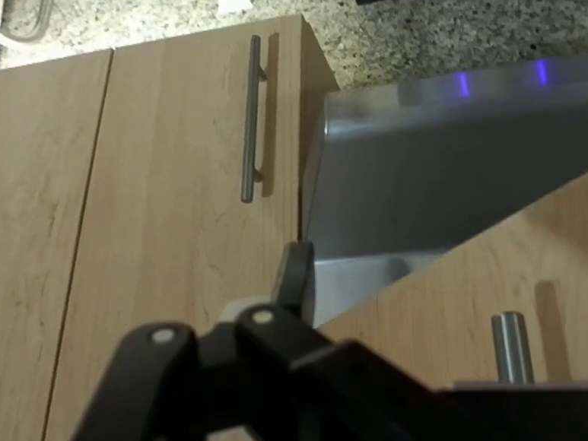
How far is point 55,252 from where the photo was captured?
2.199 ft

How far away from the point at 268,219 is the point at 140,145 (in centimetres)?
21.0

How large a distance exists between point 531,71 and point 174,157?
0.419 m

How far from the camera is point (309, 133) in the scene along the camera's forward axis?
0.645 m

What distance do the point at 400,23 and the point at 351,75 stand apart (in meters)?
0.135

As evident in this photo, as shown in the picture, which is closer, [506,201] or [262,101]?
[506,201]

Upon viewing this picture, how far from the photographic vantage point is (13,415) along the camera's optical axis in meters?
0.602

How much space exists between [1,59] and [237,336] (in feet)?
4.452

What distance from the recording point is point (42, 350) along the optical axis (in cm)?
62.1

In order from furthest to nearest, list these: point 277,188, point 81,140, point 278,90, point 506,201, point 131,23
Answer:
point 131,23
point 81,140
point 278,90
point 277,188
point 506,201

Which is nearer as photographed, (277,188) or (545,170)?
(545,170)

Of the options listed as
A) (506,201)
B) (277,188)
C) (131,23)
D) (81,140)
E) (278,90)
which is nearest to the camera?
(506,201)

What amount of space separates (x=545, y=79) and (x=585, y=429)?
351 mm

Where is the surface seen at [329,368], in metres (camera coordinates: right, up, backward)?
(0.006, -0.024, -0.092)

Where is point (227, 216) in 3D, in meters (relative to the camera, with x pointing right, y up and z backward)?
(-0.069, 0.005, -0.605)

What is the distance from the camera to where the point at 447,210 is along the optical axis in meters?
0.463

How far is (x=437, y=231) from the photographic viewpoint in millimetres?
484

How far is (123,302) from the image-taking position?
1.997ft

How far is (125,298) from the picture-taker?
2.003 ft

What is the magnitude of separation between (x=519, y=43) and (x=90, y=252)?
733 mm

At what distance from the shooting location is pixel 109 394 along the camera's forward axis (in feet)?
0.315

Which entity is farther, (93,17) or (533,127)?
(93,17)

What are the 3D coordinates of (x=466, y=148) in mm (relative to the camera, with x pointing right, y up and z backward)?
(132, 55, -412)
